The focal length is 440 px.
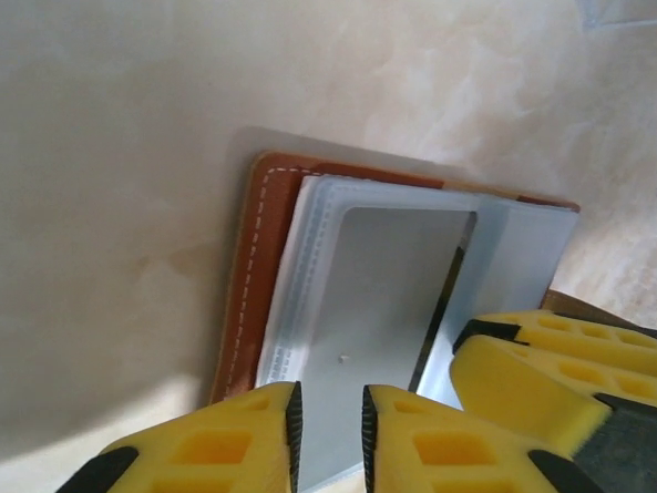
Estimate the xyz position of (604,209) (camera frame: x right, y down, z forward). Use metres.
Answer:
(0.137, -0.018, 0.215)

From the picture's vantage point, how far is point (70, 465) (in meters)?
0.088

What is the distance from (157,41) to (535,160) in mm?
132

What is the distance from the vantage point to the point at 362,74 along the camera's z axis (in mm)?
93

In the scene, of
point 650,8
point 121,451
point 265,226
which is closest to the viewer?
point 121,451

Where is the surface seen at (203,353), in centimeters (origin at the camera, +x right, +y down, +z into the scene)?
(-2.8, 2.4, 9.7)

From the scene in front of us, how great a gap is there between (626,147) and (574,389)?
6.10 inches

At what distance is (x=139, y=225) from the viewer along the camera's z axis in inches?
3.03

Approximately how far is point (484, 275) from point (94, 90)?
0.396 ft

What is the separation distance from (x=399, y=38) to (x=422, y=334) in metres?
0.082

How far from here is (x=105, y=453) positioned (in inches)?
2.41

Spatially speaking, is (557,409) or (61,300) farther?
(557,409)

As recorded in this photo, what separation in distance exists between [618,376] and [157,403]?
4.39 inches

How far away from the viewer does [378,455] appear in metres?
0.073

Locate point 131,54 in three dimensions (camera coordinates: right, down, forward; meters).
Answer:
(-0.030, -0.029, 0.066)

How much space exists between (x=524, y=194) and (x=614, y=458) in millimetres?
92

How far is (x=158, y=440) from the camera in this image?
0.065 metres

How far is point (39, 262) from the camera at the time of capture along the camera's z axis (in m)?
0.069

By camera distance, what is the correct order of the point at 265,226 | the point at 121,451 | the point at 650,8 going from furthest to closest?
the point at 650,8
the point at 265,226
the point at 121,451

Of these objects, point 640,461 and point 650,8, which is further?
point 650,8

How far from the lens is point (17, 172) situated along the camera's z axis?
63mm

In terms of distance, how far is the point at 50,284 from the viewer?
0.072 m

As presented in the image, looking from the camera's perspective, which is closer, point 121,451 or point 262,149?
point 121,451
